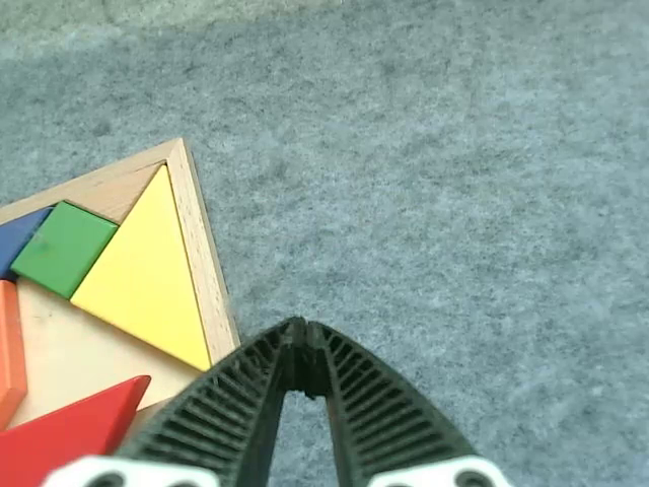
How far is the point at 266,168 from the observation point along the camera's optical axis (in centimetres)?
20.1

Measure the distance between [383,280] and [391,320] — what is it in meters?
0.015

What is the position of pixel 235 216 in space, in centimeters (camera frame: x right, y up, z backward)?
(-4.3, 1.2, -19.4)

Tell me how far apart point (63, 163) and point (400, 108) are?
0.536 feet

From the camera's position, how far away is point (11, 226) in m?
0.199

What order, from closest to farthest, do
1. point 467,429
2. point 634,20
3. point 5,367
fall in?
point 467,429 → point 5,367 → point 634,20

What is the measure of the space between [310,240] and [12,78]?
208 mm

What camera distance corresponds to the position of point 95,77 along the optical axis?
0.245 m

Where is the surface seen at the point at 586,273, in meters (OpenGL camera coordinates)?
(0.087, -0.010, -0.161)

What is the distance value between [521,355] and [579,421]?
0.025m

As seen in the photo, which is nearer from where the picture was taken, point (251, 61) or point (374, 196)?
point (374, 196)

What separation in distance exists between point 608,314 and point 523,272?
29 millimetres

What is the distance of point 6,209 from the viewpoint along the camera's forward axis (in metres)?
0.204

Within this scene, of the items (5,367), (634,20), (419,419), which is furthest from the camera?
(634,20)

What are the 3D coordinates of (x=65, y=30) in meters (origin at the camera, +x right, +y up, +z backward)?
(-0.158, 0.124, -0.267)

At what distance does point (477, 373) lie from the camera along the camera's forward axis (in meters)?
0.153

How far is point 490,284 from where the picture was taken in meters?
0.164

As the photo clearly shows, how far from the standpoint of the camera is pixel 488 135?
0.191 metres

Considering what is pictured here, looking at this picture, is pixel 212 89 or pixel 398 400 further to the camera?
pixel 212 89

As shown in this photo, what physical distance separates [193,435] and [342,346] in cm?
4.0

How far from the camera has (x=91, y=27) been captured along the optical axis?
26.4cm

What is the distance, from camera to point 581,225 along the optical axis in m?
0.168

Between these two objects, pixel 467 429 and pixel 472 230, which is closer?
pixel 467 429
